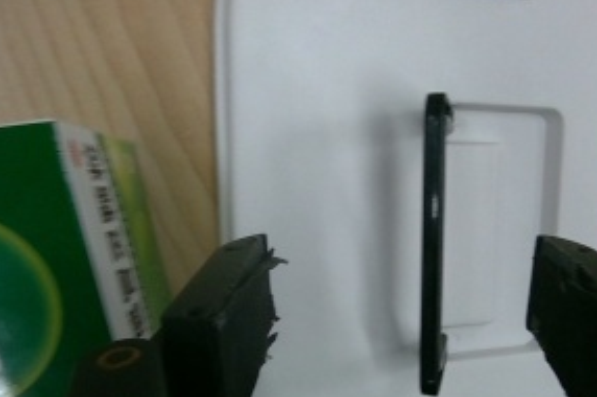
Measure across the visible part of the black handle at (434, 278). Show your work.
Real size ≈ 10.1 cm
Edge pixels: (432, 394), (438, 95)
Size in pixels = sqrt((438 - 432)^2 + (394 - 95)^2) = 299 px
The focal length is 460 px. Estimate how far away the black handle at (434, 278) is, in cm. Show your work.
Distance = focal length * real size / size in pixels = 460 * 10.1 / 299 = 15.5 cm
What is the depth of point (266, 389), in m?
0.18
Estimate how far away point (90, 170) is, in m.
0.13
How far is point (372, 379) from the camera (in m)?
0.19
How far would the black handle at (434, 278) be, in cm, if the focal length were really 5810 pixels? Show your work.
Distance = focal length * real size / size in pixels = 5810 * 10.1 / 299 = 196.3 cm
